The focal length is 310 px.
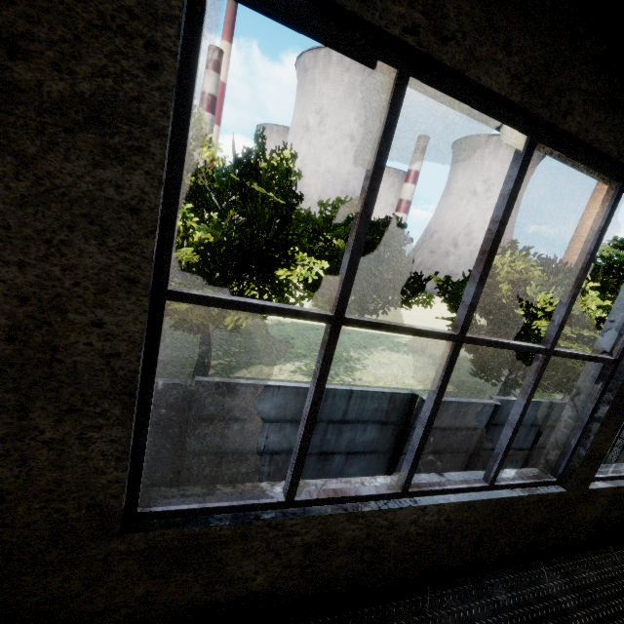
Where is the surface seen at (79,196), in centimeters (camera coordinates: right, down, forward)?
(-88, -44, 118)

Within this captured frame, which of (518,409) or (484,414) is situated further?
(484,414)

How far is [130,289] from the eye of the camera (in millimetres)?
1327

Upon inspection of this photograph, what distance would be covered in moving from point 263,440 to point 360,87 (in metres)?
75.8

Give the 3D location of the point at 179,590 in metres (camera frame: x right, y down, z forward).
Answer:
(-0.80, 1.69, 1.89)

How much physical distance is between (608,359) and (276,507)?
3.00 meters

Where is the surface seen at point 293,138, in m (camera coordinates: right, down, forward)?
(-4.03, -38.62, 69.62)

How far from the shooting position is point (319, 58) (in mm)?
63719

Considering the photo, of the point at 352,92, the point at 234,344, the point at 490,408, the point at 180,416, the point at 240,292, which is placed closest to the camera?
the point at 180,416

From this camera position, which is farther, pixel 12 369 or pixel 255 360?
pixel 255 360

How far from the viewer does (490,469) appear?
2.70 meters

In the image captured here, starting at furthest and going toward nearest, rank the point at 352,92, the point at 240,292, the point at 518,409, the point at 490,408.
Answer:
the point at 352,92 → the point at 490,408 → the point at 240,292 → the point at 518,409

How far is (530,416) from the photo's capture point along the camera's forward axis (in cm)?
1047

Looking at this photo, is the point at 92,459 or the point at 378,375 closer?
the point at 92,459

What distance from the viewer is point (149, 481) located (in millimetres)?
6781

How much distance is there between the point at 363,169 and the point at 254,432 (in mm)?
72805

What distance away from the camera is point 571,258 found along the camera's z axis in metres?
59.9

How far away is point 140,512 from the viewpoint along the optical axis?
5.68 feet

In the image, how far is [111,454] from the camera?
4.97 feet

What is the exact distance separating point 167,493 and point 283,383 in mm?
5325

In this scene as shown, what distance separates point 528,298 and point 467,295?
11.2 meters

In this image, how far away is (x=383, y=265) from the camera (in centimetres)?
1811

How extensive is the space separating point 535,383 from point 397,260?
19065 mm
